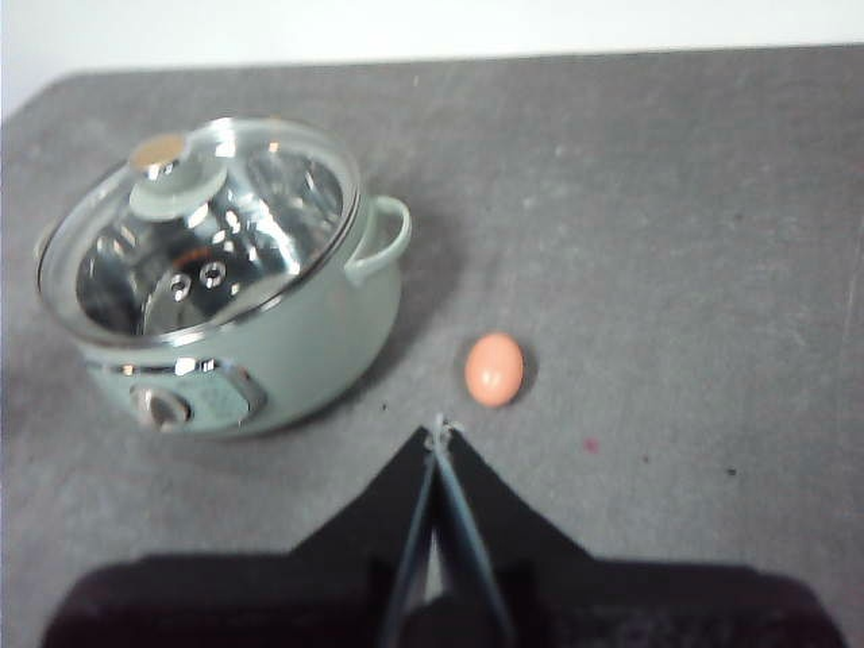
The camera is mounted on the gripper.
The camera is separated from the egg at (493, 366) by 436 mm.
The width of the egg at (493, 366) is 43 mm.
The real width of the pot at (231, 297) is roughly 233 mm.
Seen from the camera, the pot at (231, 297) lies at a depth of 527 mm.
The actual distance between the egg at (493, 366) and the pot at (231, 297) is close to 243 mm.
